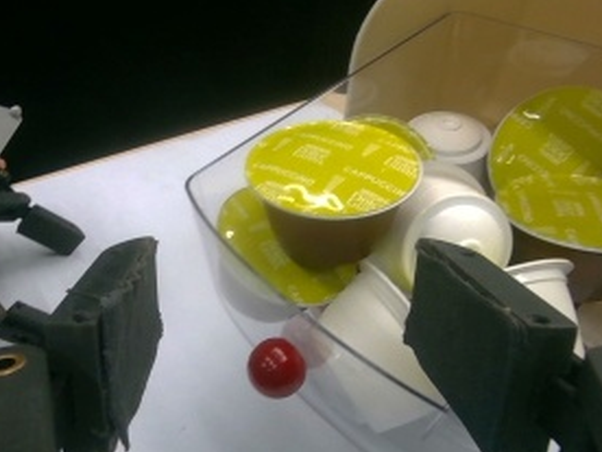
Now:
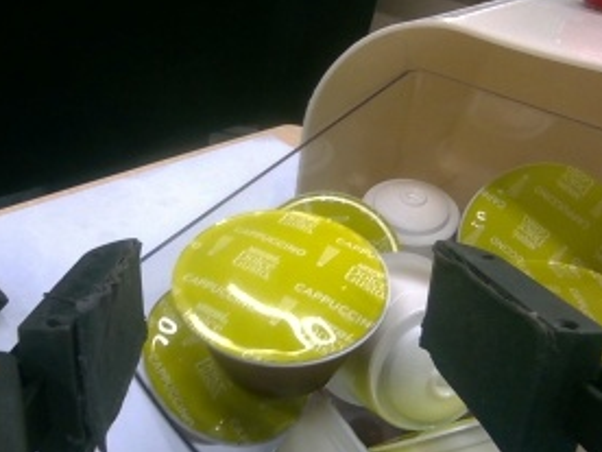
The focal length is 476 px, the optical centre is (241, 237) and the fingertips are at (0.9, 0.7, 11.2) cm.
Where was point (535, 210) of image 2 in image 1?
[560, 129]
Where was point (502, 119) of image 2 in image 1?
[541, 63]
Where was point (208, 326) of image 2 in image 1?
[274, 195]
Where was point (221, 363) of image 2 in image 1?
[281, 240]
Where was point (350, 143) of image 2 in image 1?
[392, 78]
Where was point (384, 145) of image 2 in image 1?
[425, 83]
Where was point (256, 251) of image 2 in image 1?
[312, 146]
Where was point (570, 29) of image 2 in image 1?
out of view
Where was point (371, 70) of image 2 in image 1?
[412, 10]
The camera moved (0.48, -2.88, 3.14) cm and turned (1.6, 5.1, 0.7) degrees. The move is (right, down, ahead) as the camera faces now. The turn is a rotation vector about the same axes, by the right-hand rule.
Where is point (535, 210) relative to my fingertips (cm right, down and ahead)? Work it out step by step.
In image 1: (560, 129)
Lens distortion: small
Without the rotation = (560, 129) rotated by (-1.6, -5.1, -0.7) degrees = (499, 145)
Shift in y = 145 - 210 = -65 px
Pixels from centre = 145 - 237 = -92 px
Depth = (focal length × move down - pixels from centre × move ahead) / shift = (476 × (-2.88) - (-92) × 3.14) / (-65) = (-1370.88 - (-288.88)) / (-65) = -1082 / (-65) = 16.6 cm
Right of the camera ≈ 10.4 cm
Down from the camera ≈ -1.0 cm
From the fingertips = (right, down, depth) - fingertips = (10.4, -1.0, 16.6) - (0.9, 0.7, 11.2) = (9.5, -1.7, 5.4) cm
Between the fingers? no
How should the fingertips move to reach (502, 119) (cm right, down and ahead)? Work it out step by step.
In image 1: (541, 63)
Lens distortion: small
Without the rotation = (541, 63) rotated by (-1.6, -5.1, -0.7) degrees = (480, 83)
Shift in y = 83 - 119 = -36 px
Pixels from centre = 83 - 237 = -154 px
Depth = (focal length × move down - pixels from centre × move ahead) / shift = (476 × (-2.88) - (-154) × 3.14) / (-36) = (-1370.88 - (-483.56)) / (-36) = -887.32 / (-36) = 24.6 cm
Right of the camera ≈ 13.6 cm
Down from the camera ≈ -6.2 cm
From the fingertips = (right, down, depth) - fingertips = (13.6, -6.2, 24.6) - (0.9, 0.7, 11.2) = (12.7, -6.9, 13.4) cm
Between the fingers? no
